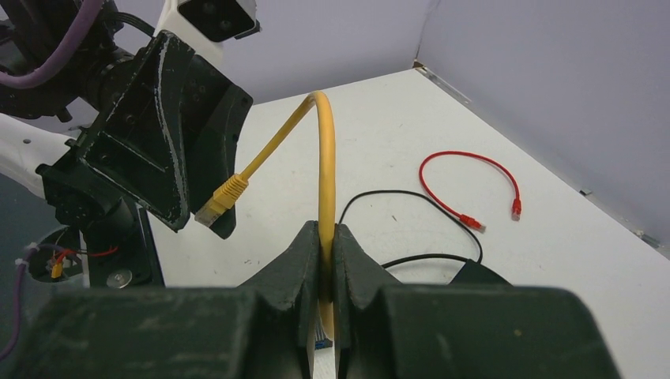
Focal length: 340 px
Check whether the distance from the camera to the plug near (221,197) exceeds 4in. Yes.
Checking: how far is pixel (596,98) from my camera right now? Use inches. 23.4in.
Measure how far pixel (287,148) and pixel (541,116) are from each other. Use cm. 51.7cm.
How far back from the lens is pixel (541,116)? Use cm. 69.3cm.
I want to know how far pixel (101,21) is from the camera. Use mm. 242mm.
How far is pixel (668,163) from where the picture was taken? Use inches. 21.0in.
